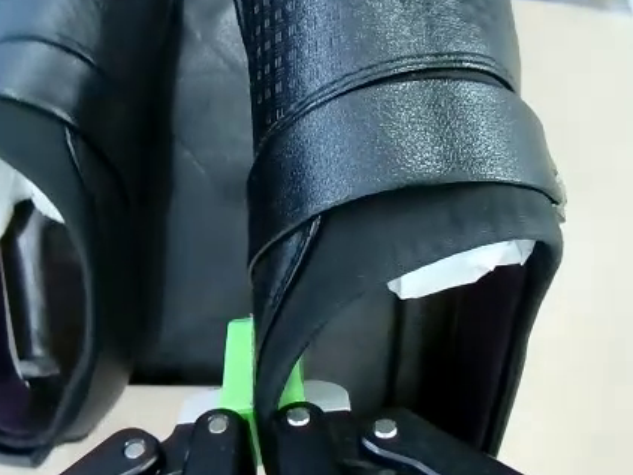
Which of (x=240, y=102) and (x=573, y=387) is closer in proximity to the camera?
(x=240, y=102)

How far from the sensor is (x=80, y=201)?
0.147 meters

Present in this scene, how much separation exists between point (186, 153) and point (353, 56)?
5.44 inches

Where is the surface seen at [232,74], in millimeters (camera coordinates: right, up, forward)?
(-35, 70, 225)

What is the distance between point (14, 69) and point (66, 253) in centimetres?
8.3

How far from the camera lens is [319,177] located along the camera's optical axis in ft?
0.344

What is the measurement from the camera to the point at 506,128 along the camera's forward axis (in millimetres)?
106

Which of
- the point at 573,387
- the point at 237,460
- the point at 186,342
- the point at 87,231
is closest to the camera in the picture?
the point at 237,460

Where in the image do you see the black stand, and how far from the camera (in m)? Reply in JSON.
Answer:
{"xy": [199, 134], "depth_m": 0.229}

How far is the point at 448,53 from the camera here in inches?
4.32

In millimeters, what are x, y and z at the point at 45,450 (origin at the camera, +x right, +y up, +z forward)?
(-86, -71, 152)

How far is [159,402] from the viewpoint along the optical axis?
308 millimetres

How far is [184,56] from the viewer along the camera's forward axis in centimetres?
22.2

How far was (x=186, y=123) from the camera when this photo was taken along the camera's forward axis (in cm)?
22.8

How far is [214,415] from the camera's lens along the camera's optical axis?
0.108m

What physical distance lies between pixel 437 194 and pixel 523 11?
294 millimetres

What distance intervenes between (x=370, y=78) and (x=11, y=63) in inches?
4.28

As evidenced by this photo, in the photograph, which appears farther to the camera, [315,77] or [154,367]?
[154,367]
